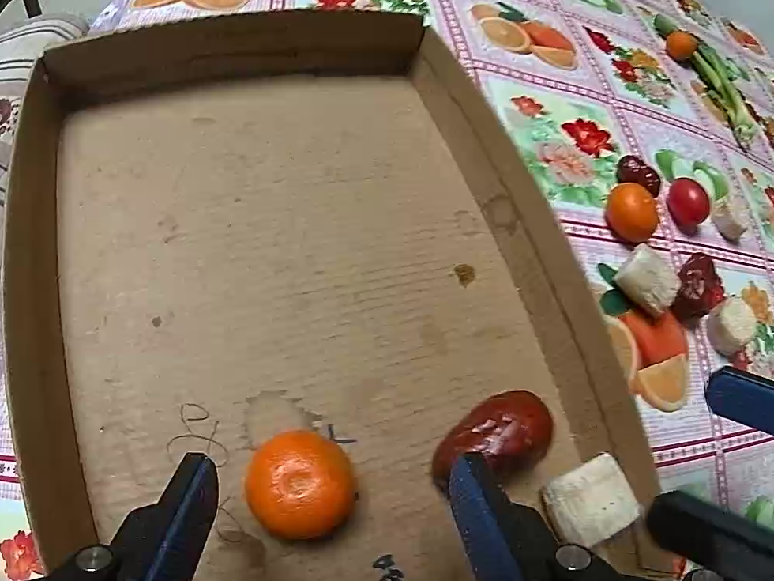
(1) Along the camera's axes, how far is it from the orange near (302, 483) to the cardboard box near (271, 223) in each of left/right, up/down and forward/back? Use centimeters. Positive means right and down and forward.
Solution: -1.7, -9.1, 6.0
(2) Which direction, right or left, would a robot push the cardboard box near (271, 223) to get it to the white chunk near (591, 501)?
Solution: right
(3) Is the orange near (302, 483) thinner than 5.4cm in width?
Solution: Yes
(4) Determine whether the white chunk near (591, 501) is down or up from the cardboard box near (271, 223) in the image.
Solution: down
